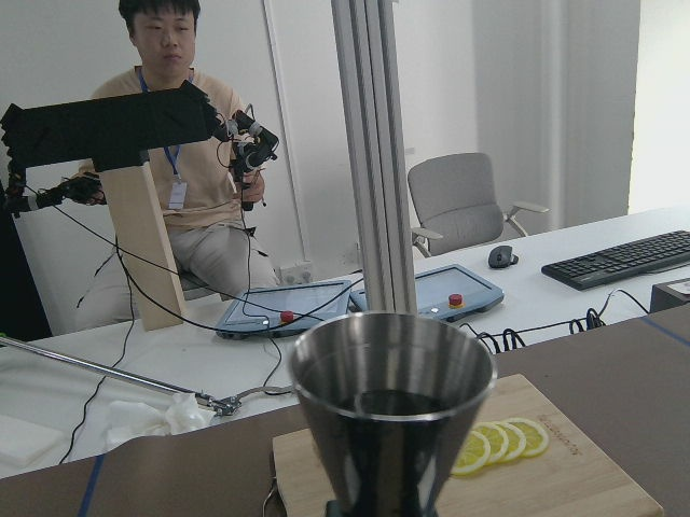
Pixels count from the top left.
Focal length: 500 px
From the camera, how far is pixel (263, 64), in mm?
Estimated at 2365 mm.
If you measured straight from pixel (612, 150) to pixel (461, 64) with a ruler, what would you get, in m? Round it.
Roughly 0.88 m in a straight line.
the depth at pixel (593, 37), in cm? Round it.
Around 227 cm.
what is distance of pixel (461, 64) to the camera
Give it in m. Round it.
Looks like 2.64 m.
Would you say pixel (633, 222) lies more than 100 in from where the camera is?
No
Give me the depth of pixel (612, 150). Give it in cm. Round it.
231 cm or so.
